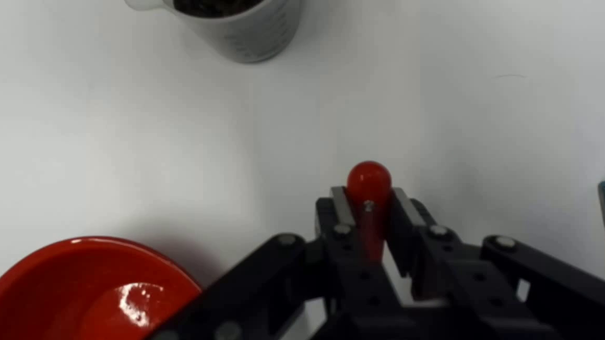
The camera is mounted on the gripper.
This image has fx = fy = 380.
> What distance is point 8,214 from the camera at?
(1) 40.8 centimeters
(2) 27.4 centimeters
2
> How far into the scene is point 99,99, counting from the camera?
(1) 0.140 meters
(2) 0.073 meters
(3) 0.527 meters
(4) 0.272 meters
4
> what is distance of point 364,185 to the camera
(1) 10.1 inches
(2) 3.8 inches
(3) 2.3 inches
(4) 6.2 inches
4
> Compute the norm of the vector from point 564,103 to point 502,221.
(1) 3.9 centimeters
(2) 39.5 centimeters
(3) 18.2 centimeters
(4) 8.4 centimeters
4
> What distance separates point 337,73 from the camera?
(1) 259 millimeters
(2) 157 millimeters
1
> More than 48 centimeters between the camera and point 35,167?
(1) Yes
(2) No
2
